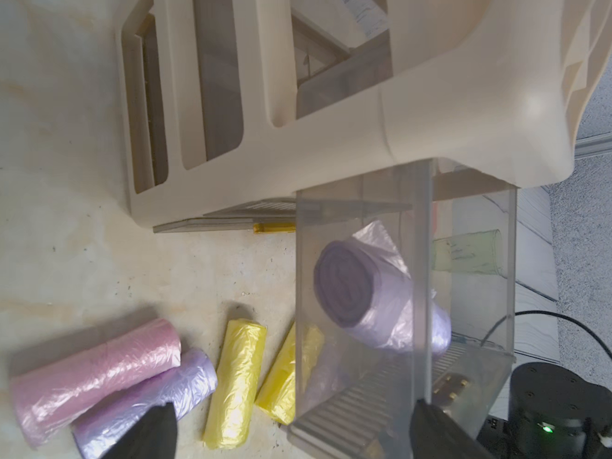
> Is the purple roll near (184, 386) leftward or rightward of the gripper?
With the gripper as reference, the purple roll near (184, 386) sits to the left.
> Say the move that gets the fingers lined up with the beige organizer near (273, 101).
To face the beige organizer near (273, 101) head-on, the hand should translate 0.2 in to the left and 3.0 in up.
> need to line the fingers up with the pink roll near (54, 391), which way, left or right?
The pink roll near (54, 391) is positioned to the gripper's left.
> remaining TCP advance to the purple roll near (184, 386)?
The along-axis distance from the fingertips to the purple roll near (184, 386) works out to 4.0 in.
